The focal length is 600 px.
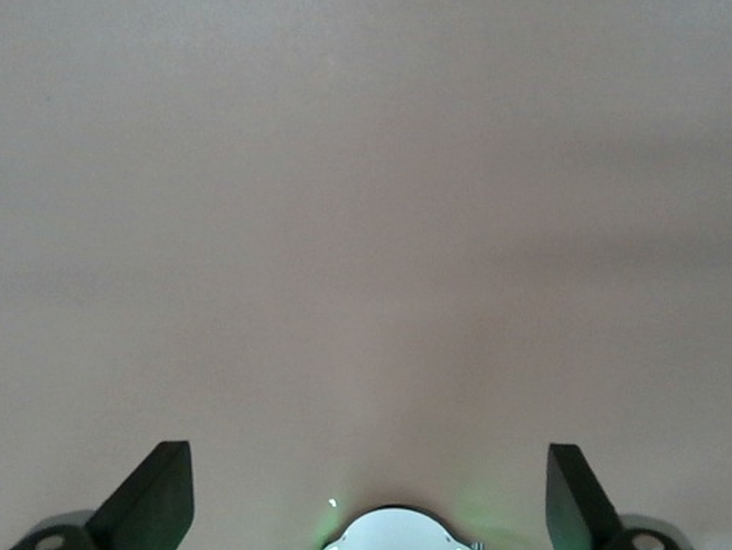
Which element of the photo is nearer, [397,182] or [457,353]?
[397,182]

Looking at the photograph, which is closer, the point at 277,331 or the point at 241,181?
the point at 241,181

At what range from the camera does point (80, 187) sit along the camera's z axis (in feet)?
2.098

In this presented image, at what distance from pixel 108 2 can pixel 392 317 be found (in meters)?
0.413

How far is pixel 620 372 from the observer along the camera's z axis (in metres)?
0.630

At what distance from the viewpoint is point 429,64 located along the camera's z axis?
55.1 cm

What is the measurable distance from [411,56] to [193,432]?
0.489 metres

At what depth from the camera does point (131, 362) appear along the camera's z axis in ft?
2.308

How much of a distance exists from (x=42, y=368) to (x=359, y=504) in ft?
1.315

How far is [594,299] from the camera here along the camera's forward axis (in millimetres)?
607

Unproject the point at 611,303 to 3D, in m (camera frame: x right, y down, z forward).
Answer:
(0.253, 0.030, 0.606)

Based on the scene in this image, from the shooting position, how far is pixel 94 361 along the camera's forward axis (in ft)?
2.326

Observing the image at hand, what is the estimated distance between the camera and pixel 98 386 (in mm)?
720

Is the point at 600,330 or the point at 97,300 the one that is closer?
the point at 600,330

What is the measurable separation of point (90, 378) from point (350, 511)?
13.43 inches

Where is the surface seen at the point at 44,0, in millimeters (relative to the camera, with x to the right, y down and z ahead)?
(-305, -261, 580)

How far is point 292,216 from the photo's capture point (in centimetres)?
62.0

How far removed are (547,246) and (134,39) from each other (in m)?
0.450

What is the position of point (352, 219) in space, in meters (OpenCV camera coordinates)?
(-0.014, -0.056, 0.612)

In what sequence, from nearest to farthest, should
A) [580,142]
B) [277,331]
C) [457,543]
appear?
1. [580,142]
2. [277,331]
3. [457,543]

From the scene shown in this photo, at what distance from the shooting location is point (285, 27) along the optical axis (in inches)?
21.94

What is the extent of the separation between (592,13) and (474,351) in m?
0.352

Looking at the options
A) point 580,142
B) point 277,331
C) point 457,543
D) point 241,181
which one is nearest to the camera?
point 580,142
